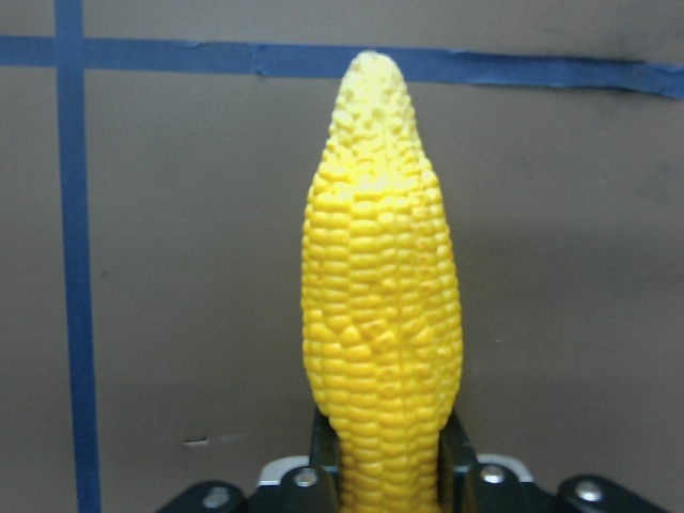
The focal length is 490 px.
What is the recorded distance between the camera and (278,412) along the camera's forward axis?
18.4cm

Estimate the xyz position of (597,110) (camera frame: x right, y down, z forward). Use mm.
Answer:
(79, -46, 156)

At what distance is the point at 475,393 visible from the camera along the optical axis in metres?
0.18

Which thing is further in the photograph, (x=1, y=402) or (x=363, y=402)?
(x=1, y=402)

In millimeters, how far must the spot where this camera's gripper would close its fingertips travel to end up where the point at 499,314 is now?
57

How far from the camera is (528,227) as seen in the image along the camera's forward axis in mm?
164

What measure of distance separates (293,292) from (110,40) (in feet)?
0.34

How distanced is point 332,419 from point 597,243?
10.4cm

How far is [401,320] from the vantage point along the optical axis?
0.13 metres

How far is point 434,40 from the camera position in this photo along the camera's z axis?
6.17 inches

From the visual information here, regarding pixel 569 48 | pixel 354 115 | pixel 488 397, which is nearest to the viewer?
pixel 354 115

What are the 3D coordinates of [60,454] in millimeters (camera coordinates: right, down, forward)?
(-114, 79, 196)

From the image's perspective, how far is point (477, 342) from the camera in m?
0.17

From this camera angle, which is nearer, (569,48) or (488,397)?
(569,48)

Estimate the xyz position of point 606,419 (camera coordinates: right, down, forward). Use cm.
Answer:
(9.2, 5.8, 17.4)

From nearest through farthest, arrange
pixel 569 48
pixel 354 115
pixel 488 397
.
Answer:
pixel 354 115 → pixel 569 48 → pixel 488 397

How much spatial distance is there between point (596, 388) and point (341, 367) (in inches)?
3.92

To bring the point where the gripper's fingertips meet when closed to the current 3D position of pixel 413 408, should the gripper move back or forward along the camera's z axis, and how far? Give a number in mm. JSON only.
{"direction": "back", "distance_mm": 31}

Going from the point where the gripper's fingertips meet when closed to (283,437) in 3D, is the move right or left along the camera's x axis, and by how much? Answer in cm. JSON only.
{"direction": "left", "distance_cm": 3.6}

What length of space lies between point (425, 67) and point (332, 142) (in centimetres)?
4.9

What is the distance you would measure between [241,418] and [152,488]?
0.05 m

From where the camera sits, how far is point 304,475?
0.11m

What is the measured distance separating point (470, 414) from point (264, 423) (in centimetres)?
7.6

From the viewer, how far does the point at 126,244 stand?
6.99 inches

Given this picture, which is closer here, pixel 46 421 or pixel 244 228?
pixel 244 228

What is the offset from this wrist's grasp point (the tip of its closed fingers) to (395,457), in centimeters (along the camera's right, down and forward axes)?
(0.1, -0.5, -3.0)

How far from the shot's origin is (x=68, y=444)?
0.19 m
